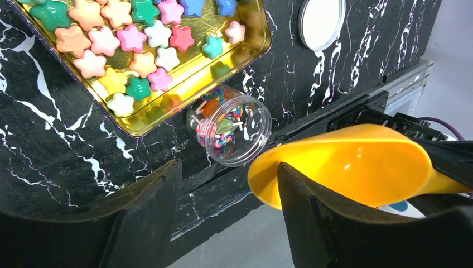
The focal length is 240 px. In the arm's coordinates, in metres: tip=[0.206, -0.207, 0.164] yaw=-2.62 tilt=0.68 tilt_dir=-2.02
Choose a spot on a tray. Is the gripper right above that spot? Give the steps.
Tray: at (201, 72)
Going straight down, the gripper lands at: (168, 109)
Gap right in the picture ≈ 0.051 m
Gap up in the picture ≈ 0.020 m
Picture right, in the arm's axes = (cos(yaw), sin(yaw)) = (cos(-2.62), sin(-2.62)) = (-0.867, -0.498)
Picture up, in the arm's axes = (-sin(yaw), cos(yaw)) = (0.498, -0.867)
Move = gap right · picture right + gap up · picture up = 0.051 · (-0.867, -0.498) + 0.020 · (0.498, -0.867) = (-0.034, -0.043) m
Target = tip + move = (0.206, -0.207) + (-0.034, -0.043) = (0.172, -0.250) m
Length of the move = √((-0.034)² + (-0.043)²) = 0.055 m
Lined up (within 0.02 m)? 0.055 ≥ 0.02, so no
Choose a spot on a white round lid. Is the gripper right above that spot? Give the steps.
White round lid: at (322, 12)
Going straight down, the gripper lands at: (168, 109)
Gap right in the picture ≈ 0.247 m
Gap up in the picture ≈ 0.075 m
Picture right, in the arm's axes = (cos(yaw), sin(yaw)) = (cos(-2.62), sin(-2.62)) = (-0.867, -0.498)
Picture up, in the arm's axes = (-sin(yaw), cos(yaw)) = (0.498, -0.867)
Move = gap right · picture right + gap up · picture up = 0.247 · (-0.867, -0.498) + 0.075 · (0.498, -0.867) = (-0.177, -0.188) m
Target = tip + move = (0.206, -0.207) + (-0.177, -0.188) = (0.029, -0.395) m
Length of the move = √((-0.177)² + (-0.188)²) = 0.258 m
Lined up (within 0.02 m)? 0.258 ≥ 0.02, so no
